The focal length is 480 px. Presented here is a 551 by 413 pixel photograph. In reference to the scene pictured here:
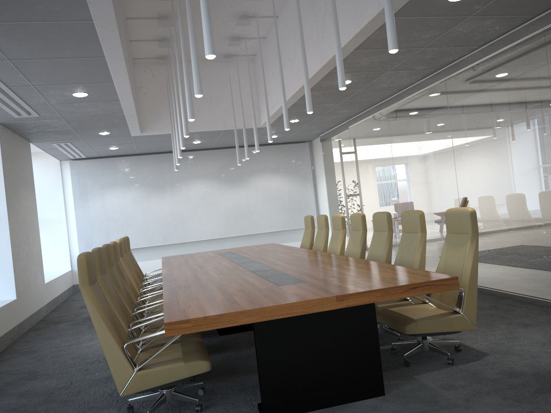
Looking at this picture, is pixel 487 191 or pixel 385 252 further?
pixel 487 191

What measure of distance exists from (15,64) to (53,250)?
829cm

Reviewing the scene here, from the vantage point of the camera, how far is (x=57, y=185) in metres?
12.6

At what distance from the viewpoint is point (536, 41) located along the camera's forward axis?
18.8 ft

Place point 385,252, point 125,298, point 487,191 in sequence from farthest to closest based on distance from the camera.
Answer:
point 487,191 → point 385,252 → point 125,298

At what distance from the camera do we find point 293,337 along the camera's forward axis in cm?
369

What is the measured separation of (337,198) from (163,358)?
9106mm

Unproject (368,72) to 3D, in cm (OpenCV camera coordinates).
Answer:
(141, -203, 729)

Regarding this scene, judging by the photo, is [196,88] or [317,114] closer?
[196,88]

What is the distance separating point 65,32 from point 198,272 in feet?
10.2

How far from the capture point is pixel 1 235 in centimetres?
781

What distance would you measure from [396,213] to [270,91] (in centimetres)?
352

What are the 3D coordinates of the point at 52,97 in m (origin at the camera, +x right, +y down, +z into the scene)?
(-3.14, -1.54, 6.76)

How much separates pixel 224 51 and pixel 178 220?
200 inches

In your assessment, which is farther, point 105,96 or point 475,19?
point 105,96

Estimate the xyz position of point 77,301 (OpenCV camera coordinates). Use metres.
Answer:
(-4.54, 2.17, 10.99)

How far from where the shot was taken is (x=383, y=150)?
32.2 ft

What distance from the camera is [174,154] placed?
9.94 meters

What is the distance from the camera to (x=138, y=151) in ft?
41.4

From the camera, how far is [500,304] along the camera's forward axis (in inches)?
252

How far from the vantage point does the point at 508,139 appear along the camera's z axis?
636 centimetres

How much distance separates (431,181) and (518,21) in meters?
3.08

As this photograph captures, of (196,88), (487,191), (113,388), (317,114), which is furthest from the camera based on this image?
(317,114)
